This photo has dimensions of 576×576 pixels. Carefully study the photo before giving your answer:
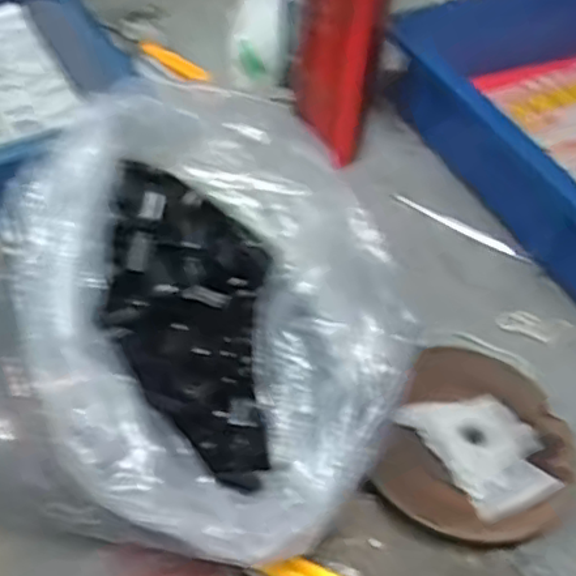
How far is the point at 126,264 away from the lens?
1.128 feet

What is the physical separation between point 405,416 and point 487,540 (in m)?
0.076

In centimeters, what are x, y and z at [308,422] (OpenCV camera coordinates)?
(0.9, 5.9, 32.9)

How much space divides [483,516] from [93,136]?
26.6 cm

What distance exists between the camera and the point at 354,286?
1.134 feet

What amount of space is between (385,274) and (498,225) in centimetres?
21.7

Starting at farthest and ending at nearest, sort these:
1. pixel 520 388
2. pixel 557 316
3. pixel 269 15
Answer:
pixel 269 15 → pixel 557 316 → pixel 520 388

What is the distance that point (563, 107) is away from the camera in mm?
645

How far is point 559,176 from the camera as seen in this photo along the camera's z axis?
0.468 meters

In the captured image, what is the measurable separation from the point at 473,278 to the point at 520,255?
0.126ft

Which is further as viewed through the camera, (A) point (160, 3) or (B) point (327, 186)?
(A) point (160, 3)

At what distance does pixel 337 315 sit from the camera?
1.139ft

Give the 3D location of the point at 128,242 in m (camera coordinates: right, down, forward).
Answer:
(-0.075, -0.022, 0.347)

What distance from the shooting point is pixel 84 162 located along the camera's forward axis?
0.992 ft

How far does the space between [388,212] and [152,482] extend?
33.8cm

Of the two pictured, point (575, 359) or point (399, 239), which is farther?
point (399, 239)

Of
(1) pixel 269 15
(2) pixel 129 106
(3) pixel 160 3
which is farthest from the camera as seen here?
(3) pixel 160 3

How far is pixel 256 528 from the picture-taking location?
0.914ft

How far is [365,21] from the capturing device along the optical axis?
0.497 meters

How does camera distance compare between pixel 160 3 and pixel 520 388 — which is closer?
pixel 520 388

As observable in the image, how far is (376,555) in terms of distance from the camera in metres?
0.363

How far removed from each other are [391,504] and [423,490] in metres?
0.023

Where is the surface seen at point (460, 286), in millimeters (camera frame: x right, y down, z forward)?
(113, -1, 511)
